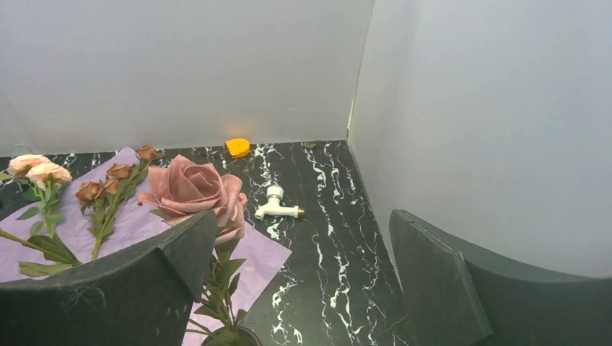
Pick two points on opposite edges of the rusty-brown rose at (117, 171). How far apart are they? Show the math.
True span ≈ 5.2 cm
Edge pixels: (107, 171), (131, 171)
Span in pixels = 131 - 107 = 24 px
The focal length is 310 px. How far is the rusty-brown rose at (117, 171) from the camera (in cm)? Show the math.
Distance from the camera = focal length × true span / span in pixels = 310 × 5.2 / 24 = 67.2 cm
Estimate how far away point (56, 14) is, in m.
0.579
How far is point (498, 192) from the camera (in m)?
0.327
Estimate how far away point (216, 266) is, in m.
0.261
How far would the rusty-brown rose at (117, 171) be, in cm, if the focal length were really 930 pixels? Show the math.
Distance from the camera = focal length × true span / span in pixels = 930 × 5.2 / 24 = 201.5 cm
